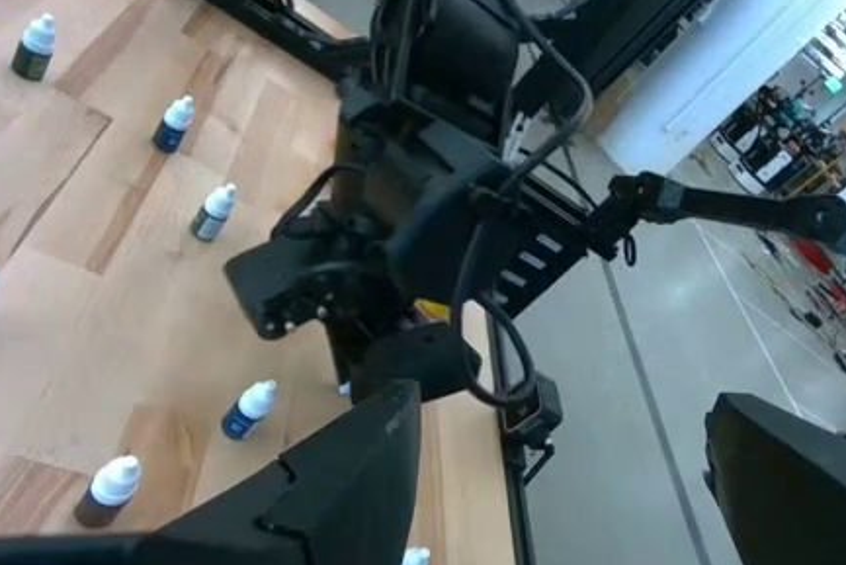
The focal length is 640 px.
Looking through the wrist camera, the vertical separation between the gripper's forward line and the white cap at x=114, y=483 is 12 cm down.
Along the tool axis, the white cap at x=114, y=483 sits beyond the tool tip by 14 cm.
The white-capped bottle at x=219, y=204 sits 40 cm from the gripper's fingertips.
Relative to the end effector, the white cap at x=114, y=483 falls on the left.
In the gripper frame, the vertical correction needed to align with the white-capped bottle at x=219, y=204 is 3 cm down.
